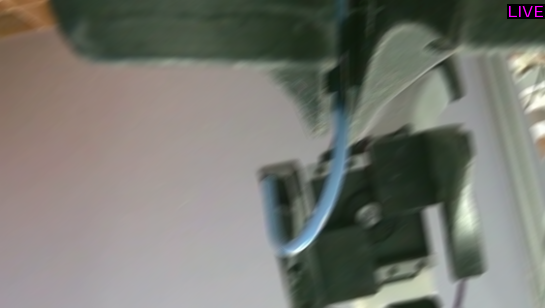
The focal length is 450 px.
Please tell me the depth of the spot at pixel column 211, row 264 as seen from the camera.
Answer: 77.6 cm
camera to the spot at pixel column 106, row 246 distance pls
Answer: 79.9 cm
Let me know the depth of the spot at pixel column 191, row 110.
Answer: 81.5 cm
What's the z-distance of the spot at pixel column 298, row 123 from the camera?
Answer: 79.4 cm
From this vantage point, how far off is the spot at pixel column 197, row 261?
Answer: 77.9 cm
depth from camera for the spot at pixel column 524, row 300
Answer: 71.3 cm
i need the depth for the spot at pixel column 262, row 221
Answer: 77.8 cm
